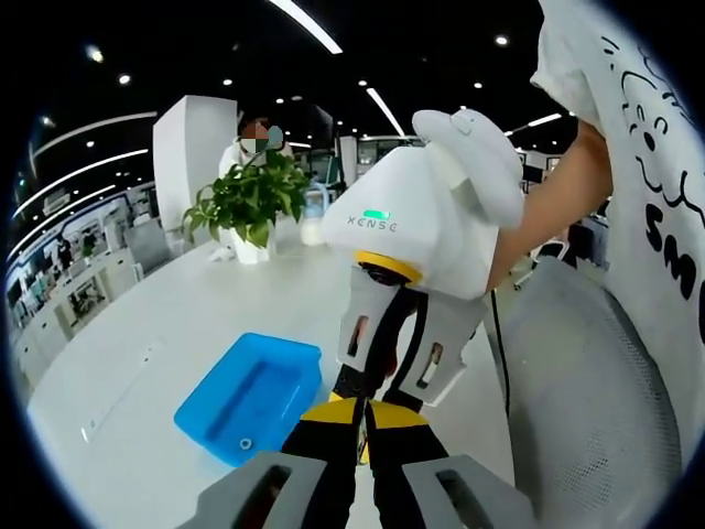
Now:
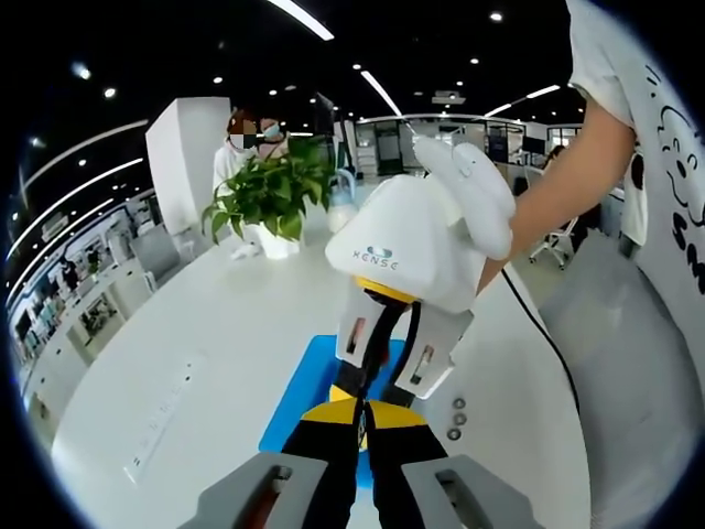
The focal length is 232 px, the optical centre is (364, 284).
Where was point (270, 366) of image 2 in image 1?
[213, 358]
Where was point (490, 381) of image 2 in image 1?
hidden
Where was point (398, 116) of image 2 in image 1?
[401, 136]
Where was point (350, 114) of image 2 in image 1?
[354, 130]
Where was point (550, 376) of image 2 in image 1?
[484, 407]
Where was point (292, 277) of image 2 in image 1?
[255, 282]
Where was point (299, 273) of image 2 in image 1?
[261, 279]
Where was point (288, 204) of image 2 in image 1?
[257, 213]
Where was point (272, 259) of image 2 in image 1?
[244, 264]
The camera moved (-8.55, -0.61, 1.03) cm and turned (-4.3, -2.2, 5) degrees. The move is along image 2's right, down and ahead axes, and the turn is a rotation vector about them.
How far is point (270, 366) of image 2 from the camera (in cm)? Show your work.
Same point in image 1: (213, 358)
Lens distortion: too large to triangulate
Estimated depth ≈ 32.3 cm
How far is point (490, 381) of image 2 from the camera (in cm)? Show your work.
Same point in image 1: hidden, so can't triangulate
Estimated depth ≈ 24.6 cm
